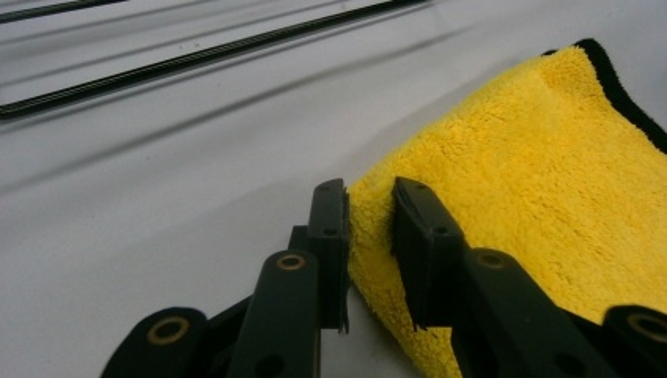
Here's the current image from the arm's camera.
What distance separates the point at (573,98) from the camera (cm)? About 14.6 cm
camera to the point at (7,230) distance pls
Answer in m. About 0.097 m
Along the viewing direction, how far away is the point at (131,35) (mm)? About 134 mm
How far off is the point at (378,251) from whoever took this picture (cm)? About 9.2 cm
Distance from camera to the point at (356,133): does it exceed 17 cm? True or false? False
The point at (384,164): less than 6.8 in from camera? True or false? True
